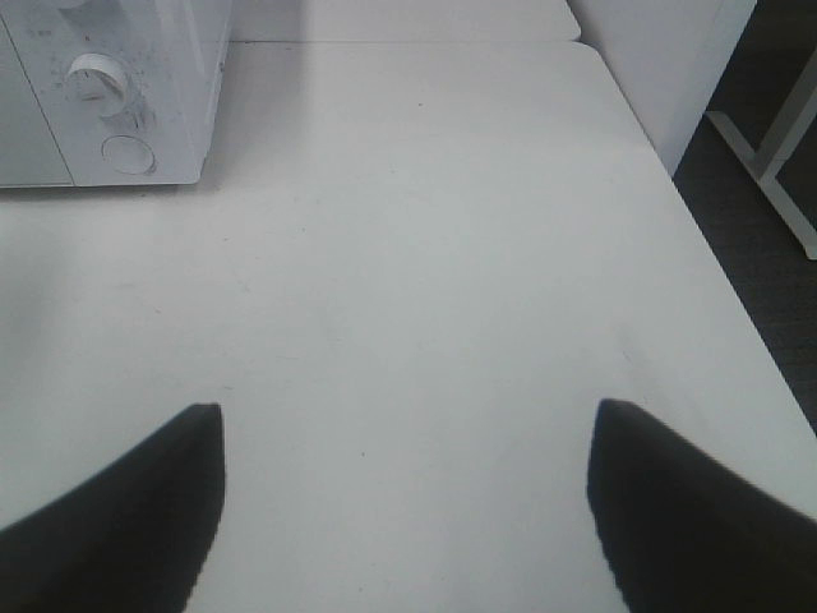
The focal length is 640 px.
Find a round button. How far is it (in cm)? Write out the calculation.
Location: (129, 153)
Edges: (102, 155), (153, 155)
Span in the image = 153 − 102 = 51 px
Actual span ≈ 3.6 cm
Depth = focal length × actual span ÷ span in the image = 640 × 3.6 ÷ 51 = 45.2 cm
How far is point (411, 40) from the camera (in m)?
0.70
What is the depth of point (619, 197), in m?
0.54
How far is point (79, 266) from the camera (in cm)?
46.2
